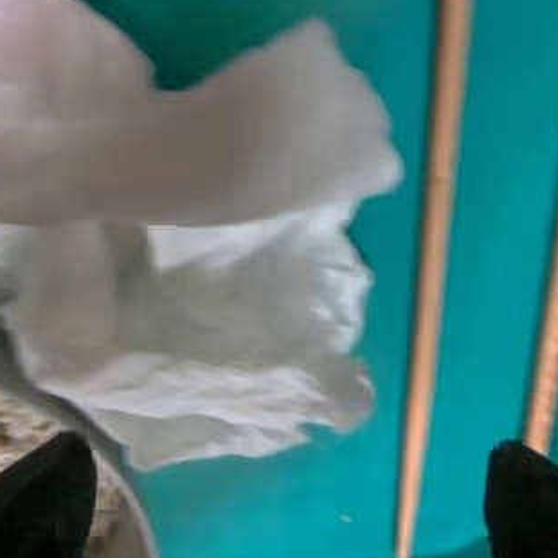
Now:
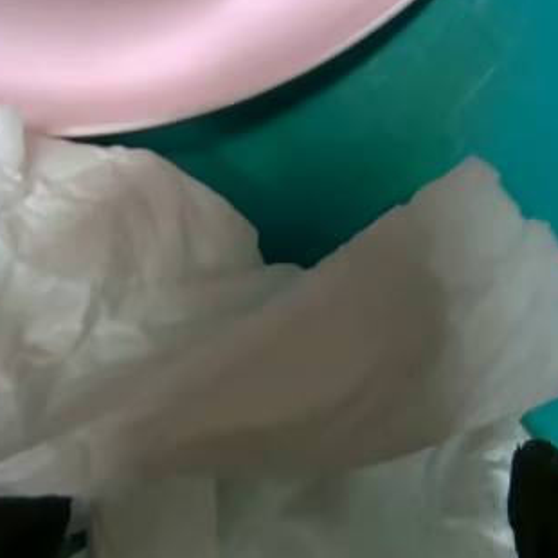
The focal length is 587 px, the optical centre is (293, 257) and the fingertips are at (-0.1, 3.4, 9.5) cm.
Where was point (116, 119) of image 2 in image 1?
out of view
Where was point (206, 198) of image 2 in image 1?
[110, 32]
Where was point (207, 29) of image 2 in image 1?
out of view
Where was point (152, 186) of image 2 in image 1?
[66, 17]
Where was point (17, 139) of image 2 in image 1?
out of view
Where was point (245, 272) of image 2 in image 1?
[143, 92]
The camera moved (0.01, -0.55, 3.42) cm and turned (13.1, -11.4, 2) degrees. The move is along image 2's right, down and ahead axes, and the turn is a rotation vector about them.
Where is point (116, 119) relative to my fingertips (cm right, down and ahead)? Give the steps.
In image 1: out of view, so can't triangulate
Depth ≈ 10.0 cm
Right of the camera = (x − centre x) × depth ÷ focal length = (116 − 293) × 10.0 ÷ 587 = -3.0 cm
Down from the camera = (y − centre y) × depth ÷ focal length = (119 − 257) × 10.0 ÷ 587 = -2.4 cm
Offset = (right, down, depth) − fingertips = (-3.0, -2.4, 10.0) − (-0.1, 3.4, 9.5) = (-2.9, -5.8, 0.5) cm
Between the fingers? no
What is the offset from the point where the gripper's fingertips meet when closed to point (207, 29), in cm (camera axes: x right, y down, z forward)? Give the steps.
In image 1: out of view, so can't triangulate
Depth ≈ 10.2 cm
Right of the camera = (x − centre x) × depth ÷ focal length = (207 − 293) × 10.2 ÷ 587 = -1.5 cm
Down from the camera = (y − centre y) × depth ÷ focal length = (29 − 257) × 10.2 ÷ 587 = -4.0 cm
Offset = (right, down, depth) − fingertips = (-1.5, -4.0, 10.2) − (-0.1, 3.4, 9.5) = (-1.4, -7.4, 0.7) cm
Between the fingers? no
